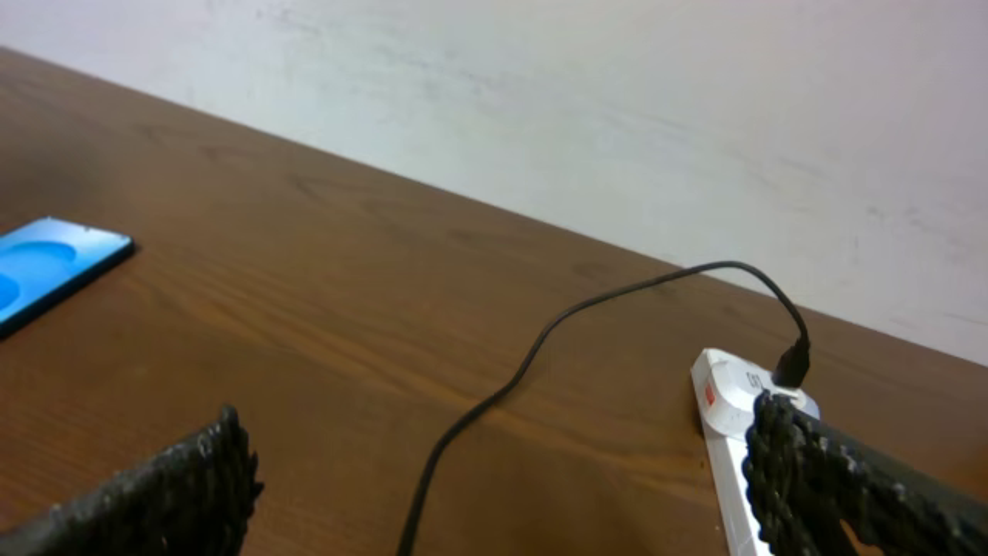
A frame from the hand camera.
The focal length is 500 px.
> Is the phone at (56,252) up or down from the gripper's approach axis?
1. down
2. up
1
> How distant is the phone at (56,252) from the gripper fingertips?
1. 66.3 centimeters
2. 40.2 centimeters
2
